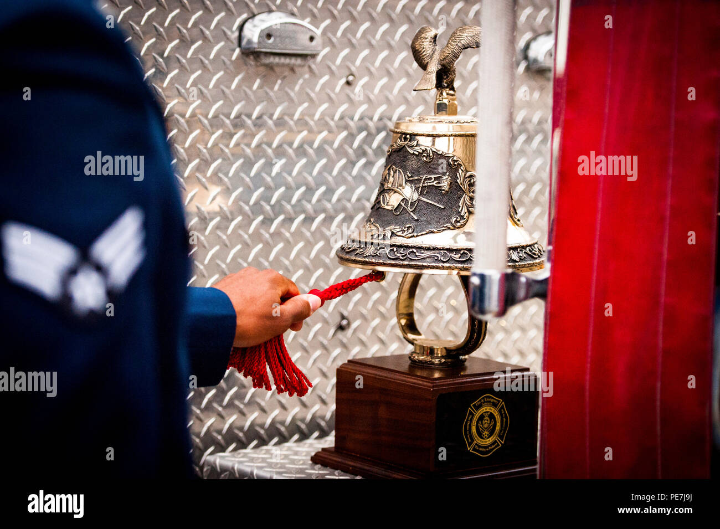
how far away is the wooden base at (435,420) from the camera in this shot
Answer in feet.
5.3 feet

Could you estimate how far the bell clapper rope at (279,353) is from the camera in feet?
5.0 feet

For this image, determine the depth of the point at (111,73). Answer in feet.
3.2 feet

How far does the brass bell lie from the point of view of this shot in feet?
5.3 feet

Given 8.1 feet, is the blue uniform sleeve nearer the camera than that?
Yep

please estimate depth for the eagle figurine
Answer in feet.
5.4 feet

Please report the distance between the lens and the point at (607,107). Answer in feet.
3.7 feet

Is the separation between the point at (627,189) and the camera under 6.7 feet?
Yep

